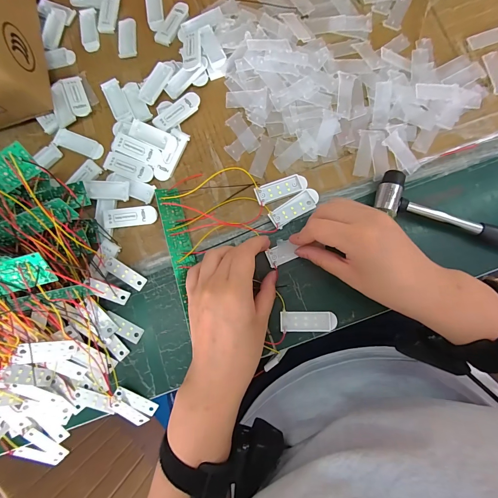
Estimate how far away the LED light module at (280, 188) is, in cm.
30.6
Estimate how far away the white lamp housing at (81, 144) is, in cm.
31.8
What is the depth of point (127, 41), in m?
0.336
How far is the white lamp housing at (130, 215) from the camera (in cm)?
30.5
